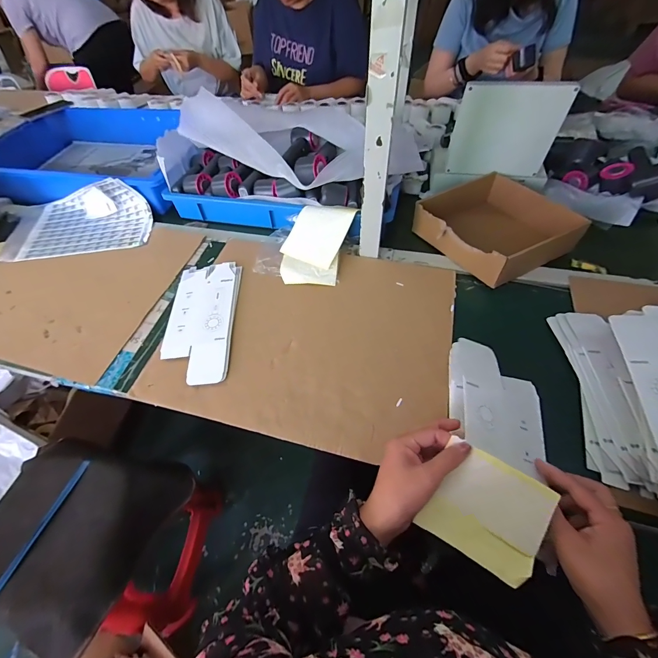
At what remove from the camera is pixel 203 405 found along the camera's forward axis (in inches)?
20.31

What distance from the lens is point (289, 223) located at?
0.749m

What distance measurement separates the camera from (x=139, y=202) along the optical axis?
0.835 metres

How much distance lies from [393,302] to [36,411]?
45.16 inches

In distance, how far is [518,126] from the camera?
72.2 cm

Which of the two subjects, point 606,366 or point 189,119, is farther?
point 189,119

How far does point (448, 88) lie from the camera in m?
1.168

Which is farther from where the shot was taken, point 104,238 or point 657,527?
point 104,238

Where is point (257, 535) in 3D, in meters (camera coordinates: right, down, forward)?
(-0.231, 0.659, 1.050)

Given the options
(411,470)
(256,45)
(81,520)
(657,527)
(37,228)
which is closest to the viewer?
(411,470)

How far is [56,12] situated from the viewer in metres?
1.762

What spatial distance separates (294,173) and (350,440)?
0.547 metres

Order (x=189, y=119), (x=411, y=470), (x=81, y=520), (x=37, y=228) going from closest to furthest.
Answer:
(x=411, y=470) → (x=81, y=520) → (x=189, y=119) → (x=37, y=228)

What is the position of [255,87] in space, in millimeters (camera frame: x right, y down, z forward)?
(-259, -842, 1135)

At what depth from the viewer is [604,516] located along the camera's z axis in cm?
36.3

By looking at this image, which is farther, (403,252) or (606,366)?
(403,252)

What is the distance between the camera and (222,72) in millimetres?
1439

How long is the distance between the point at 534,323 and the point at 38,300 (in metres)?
0.995

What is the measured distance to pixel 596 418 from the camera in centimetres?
48.9

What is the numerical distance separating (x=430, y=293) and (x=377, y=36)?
40.3 centimetres

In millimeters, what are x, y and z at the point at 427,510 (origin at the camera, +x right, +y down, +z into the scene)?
(107, 199, 371)

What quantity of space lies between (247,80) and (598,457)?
1.393m

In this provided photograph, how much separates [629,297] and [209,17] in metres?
1.742
